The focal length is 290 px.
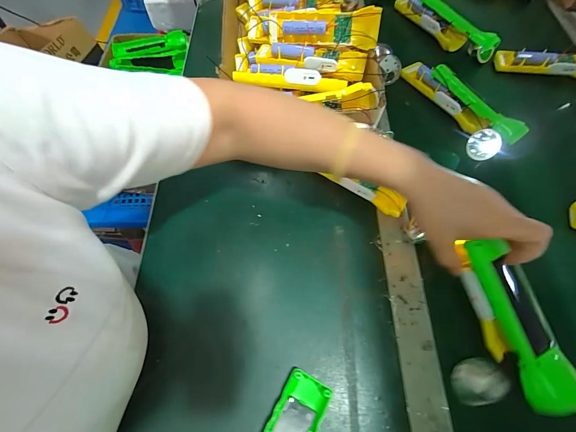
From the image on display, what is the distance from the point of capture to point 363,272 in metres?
0.35

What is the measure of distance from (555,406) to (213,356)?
31.7 cm

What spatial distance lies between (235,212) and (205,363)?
0.18 m

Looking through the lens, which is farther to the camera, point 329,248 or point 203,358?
point 329,248

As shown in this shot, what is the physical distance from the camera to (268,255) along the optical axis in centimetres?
36.0

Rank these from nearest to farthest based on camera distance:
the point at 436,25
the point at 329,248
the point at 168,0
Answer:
the point at 329,248, the point at 436,25, the point at 168,0

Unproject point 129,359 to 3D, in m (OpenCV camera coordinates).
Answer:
(-0.135, 0.122, 0.248)

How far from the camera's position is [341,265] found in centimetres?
35.6

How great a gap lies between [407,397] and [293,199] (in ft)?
0.84

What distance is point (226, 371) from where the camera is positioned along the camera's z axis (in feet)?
1.00

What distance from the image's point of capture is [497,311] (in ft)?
0.91

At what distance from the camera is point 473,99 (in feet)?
1.43

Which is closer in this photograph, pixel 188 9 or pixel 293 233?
pixel 293 233

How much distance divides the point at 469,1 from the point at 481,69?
0.23 m

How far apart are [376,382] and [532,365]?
0.14 meters

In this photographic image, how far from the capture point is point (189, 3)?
884mm

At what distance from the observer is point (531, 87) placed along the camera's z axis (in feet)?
1.77

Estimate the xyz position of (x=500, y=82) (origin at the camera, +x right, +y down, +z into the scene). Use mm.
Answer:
(400, -252, 548)

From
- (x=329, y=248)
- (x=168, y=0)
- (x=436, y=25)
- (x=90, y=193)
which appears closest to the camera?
(x=90, y=193)

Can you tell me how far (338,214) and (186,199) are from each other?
202 millimetres

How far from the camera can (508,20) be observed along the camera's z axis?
0.65 m

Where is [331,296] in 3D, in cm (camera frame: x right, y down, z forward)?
(5.0, 9.3, 33.7)

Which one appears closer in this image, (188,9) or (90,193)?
(90,193)
